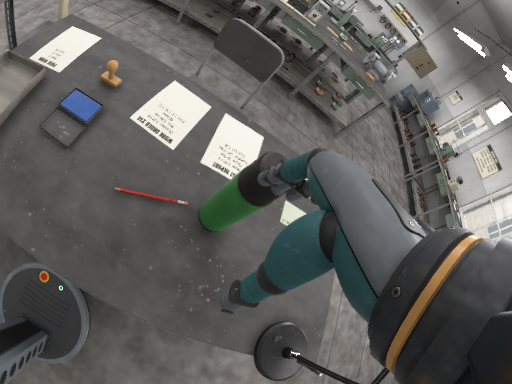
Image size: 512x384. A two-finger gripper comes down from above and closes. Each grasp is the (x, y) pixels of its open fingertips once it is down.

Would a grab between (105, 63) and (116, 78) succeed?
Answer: Yes

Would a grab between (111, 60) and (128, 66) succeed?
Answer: No

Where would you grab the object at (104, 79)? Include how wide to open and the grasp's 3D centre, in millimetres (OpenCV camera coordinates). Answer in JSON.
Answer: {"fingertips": [[101, 68], [123, 72]], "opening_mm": 65, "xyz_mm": [-380, -322, 477]}

